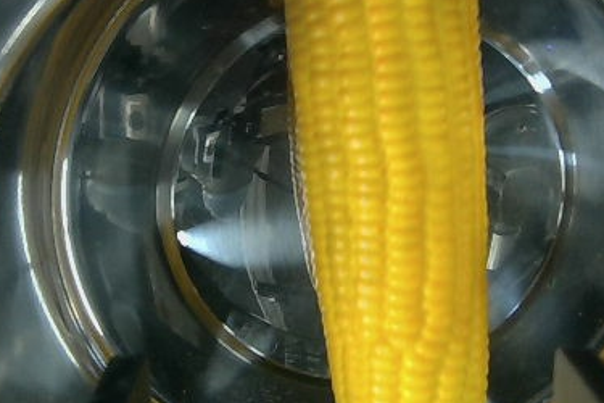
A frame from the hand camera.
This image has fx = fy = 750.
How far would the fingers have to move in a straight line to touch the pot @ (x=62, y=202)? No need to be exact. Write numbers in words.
nine centimetres

